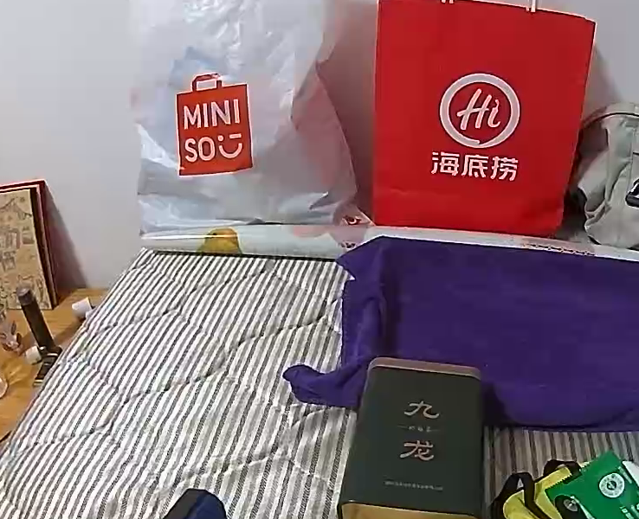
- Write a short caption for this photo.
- Two shopping bags, a purple cloth and a dark tin on a striped bed.
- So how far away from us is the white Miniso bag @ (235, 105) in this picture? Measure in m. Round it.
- 0.52 meters
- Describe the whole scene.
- A bed with a striped, quilted cover holds a white Miniso bag and a red Haidilao bag standing against a pale wall. In front of them are a purple cloth, a dark green tin with Chinese lettering, and some yellow and green items at the lower right. To the left, a wooden surface holds small items and a red-edged panel leaning on the wall.
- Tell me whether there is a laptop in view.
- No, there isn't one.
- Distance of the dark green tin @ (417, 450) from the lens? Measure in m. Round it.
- 0.29 meters
